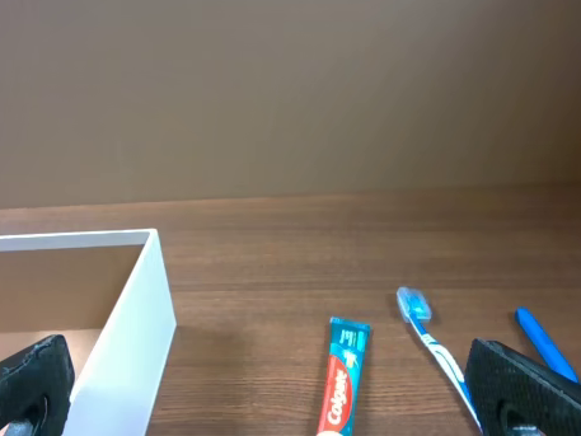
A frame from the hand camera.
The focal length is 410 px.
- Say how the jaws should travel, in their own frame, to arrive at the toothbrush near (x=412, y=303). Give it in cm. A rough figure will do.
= 12 to the right, 17 down, 24 forward
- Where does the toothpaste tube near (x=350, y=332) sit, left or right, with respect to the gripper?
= right
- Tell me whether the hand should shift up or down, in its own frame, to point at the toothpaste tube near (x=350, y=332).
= down
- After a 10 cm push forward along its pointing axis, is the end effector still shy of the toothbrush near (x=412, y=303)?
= yes
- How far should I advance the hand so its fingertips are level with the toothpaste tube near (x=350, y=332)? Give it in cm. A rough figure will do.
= 20
